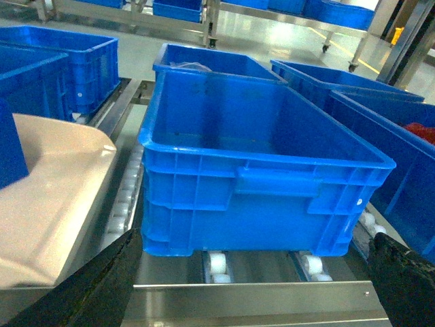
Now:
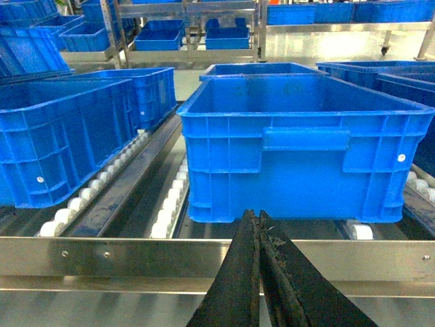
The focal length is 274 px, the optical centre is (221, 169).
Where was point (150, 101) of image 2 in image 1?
[90, 82]
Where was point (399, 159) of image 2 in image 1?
[357, 203]
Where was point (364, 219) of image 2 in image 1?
[317, 252]
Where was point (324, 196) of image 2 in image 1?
[285, 232]
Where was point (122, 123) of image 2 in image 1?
[55, 108]
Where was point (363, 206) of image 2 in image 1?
[319, 242]
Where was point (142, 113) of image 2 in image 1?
[79, 95]
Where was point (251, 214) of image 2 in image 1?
on the gripper
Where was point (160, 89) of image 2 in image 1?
[101, 65]
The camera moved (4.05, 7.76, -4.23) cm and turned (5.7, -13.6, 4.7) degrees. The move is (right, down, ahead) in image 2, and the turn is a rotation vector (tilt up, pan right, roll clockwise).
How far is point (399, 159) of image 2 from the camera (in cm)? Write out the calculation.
Same point in image 1: (357, 203)
Lens distortion: small
Corrected for the turn = (357, 203) rotated by (-5.7, 13.6, -4.7) degrees = (459, 223)
Shift in y = 223 - 159 = 64 px
Pixels from centre = 223 - 169 = 54 px
Depth = (focal length * move down - pixels from centre * move ahead) / shift = (274 * 7.76 - 54 * (-4.23)) / 64 = (2126.24 - (-228.42)) / 64 = 2354.66 / 64 = 36.8 cm
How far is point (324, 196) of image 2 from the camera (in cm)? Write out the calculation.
Same point in image 1: (285, 232)
Lens distortion: small
Corrected for the turn = (285, 232) rotated by (-5.7, 13.6, -4.7) degrees = (369, 260)
Shift in y = 260 - 196 = 64 px
Pixels from centre = 260 - 169 = 91 px
Depth = (focal length * move down - pixels from centre * move ahead) / shift = (274 * 7.76 - 91 * (-4.23)) / 64 = (2126.24 - (-384.93)) / 64 = 2511.17 / 64 = 39.2 cm
